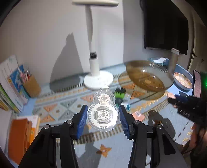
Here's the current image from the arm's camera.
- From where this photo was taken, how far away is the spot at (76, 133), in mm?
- 64 millimeters.
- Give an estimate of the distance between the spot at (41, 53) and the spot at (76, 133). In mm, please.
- 471 millimeters.
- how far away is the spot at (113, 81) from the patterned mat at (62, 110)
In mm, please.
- 289 millimeters.
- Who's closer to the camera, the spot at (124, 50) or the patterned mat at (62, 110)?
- The patterned mat at (62, 110).
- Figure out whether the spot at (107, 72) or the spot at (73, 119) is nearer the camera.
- The spot at (73, 119).
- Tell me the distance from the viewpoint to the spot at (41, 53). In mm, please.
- 322 millimeters.
